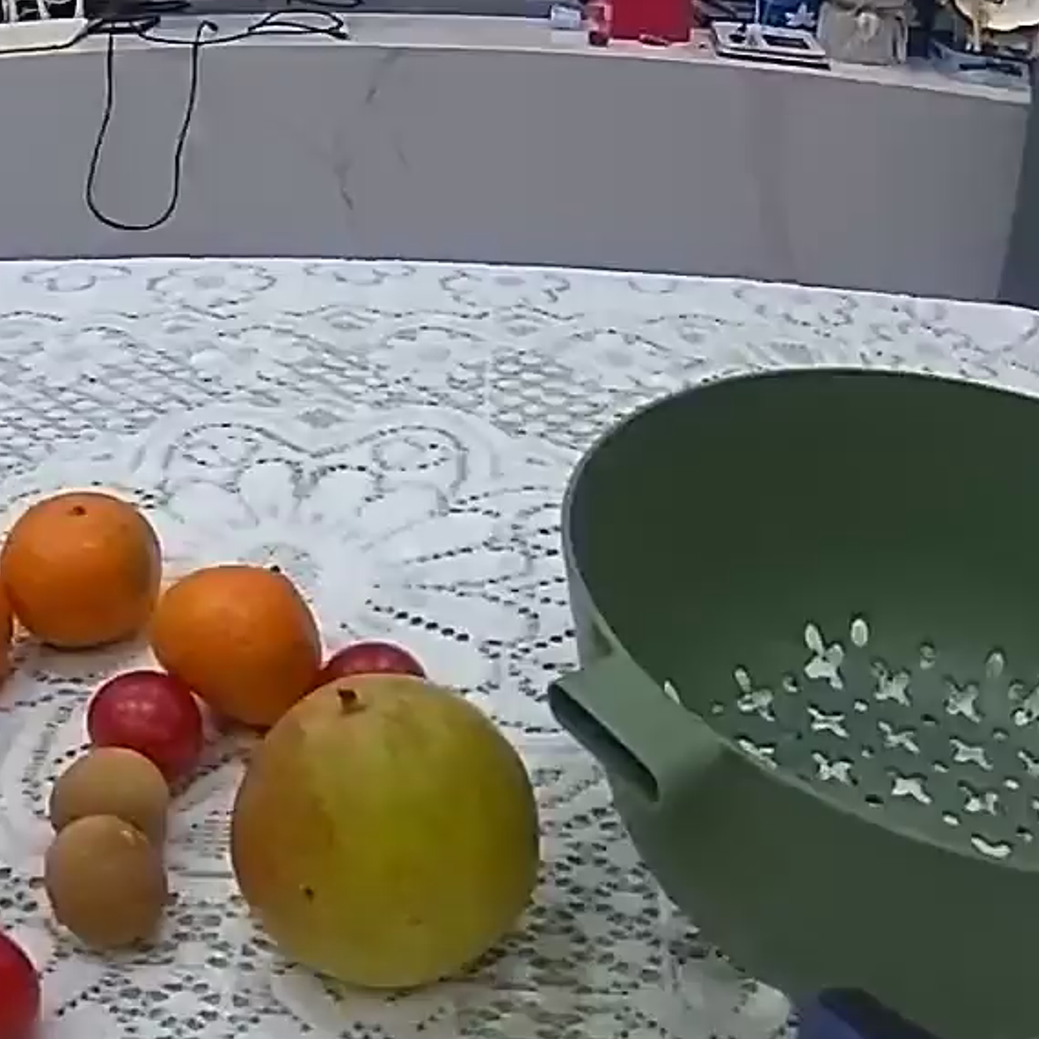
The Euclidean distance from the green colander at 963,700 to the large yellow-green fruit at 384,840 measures 20cm.
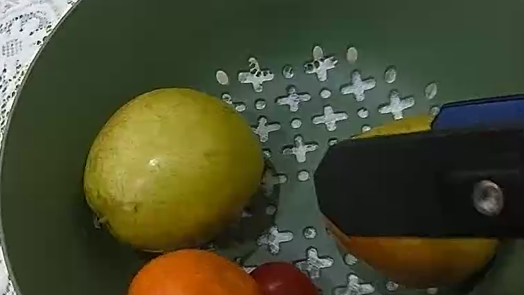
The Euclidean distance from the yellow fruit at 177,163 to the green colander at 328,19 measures 11cm.
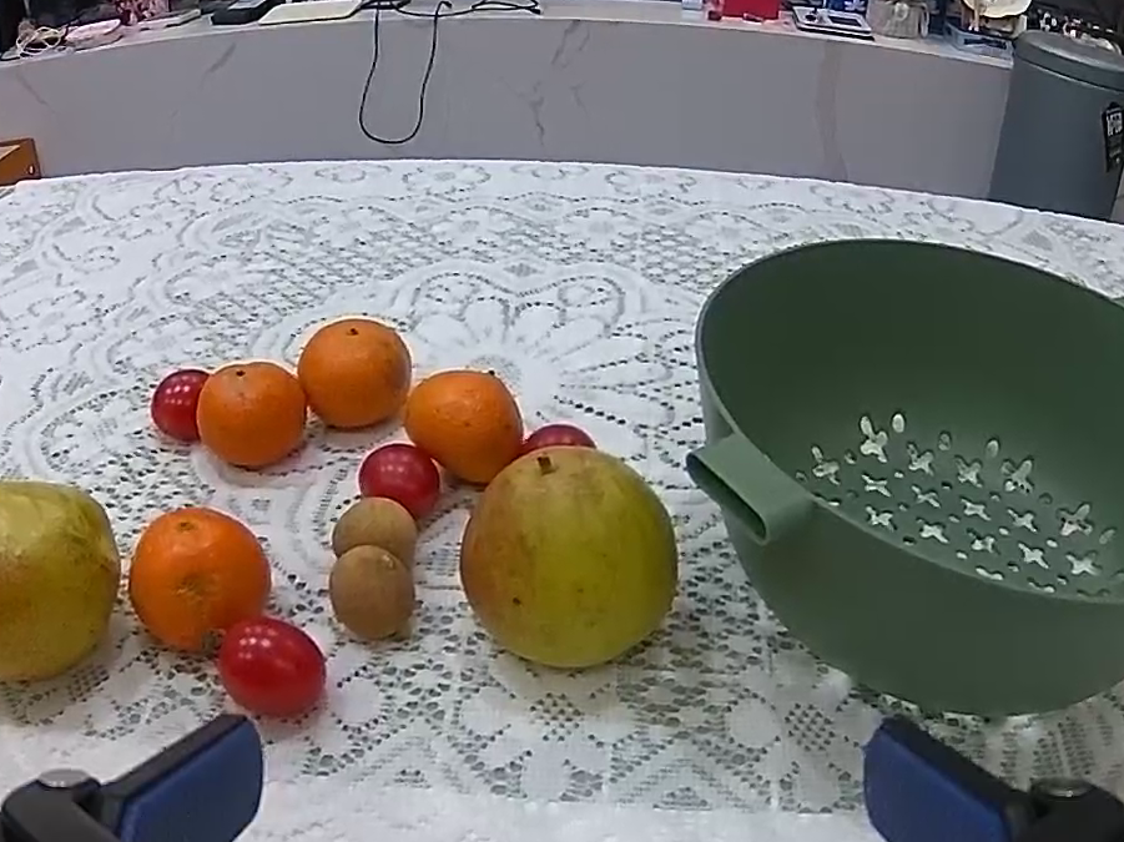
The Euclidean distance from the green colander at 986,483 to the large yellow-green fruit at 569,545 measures 20cm.
